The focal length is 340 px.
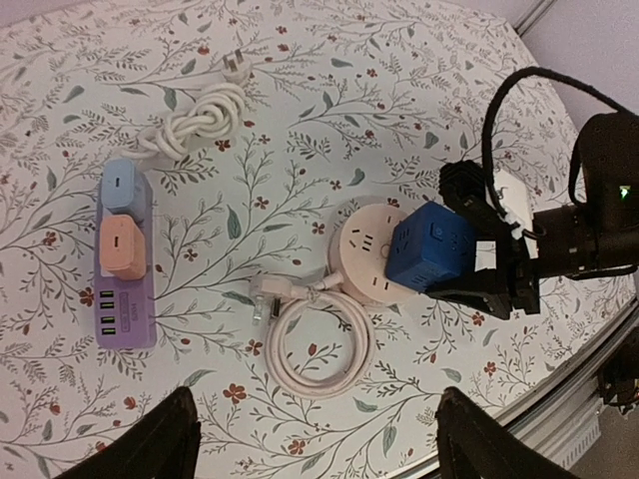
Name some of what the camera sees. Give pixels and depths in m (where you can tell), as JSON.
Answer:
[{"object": "purple strip", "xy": [125, 289], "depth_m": 0.251}, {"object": "coiled cord", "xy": [319, 343]}, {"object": "cloth", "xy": [400, 101], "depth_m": 0.431}, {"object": "blue cube", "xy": [426, 255], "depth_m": 0.264}, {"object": "round socket", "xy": [358, 249], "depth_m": 0.323}]

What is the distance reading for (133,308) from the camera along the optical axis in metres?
0.248

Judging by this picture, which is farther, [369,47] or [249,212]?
[369,47]

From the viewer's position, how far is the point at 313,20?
445 mm

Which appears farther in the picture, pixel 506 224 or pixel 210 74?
pixel 210 74

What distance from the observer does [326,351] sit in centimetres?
30.9

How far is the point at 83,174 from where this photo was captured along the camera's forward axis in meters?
0.296

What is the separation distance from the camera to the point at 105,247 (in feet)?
0.717

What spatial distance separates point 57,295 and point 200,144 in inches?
8.44

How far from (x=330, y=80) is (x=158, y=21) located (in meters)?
0.262

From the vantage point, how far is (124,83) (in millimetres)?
338

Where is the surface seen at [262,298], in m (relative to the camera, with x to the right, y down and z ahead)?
(-0.050, 0.060, 0.308)

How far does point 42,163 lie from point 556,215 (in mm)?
500

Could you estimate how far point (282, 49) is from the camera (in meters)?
0.410

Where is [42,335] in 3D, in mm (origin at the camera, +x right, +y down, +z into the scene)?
(-260, 96, 241)

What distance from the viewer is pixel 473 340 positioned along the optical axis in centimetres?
35.1

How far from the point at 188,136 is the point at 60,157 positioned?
0.151 metres

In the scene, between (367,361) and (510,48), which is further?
(510,48)
